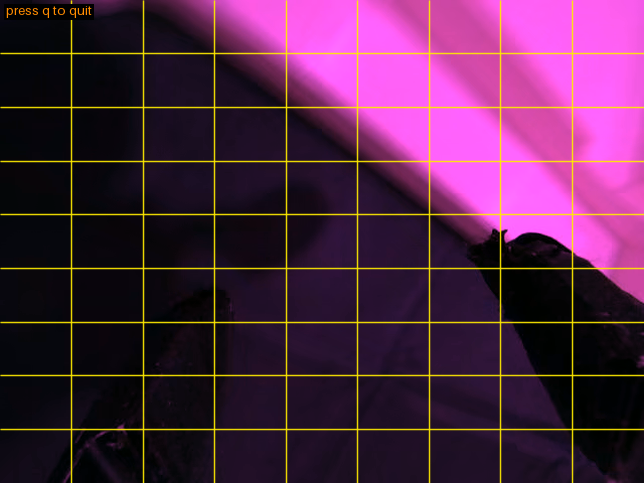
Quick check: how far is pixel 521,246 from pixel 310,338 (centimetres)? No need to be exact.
9cm

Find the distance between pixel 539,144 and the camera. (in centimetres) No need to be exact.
17cm

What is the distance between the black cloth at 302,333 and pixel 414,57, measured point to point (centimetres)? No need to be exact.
11cm

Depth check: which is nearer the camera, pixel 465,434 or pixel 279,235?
Pixel 279,235

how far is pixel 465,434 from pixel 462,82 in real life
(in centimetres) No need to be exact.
16cm

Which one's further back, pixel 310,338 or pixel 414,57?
Pixel 310,338

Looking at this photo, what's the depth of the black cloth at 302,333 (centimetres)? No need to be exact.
16cm

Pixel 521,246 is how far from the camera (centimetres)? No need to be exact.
9cm

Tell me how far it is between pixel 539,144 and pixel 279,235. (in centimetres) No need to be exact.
11cm

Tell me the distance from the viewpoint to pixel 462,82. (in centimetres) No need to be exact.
15cm

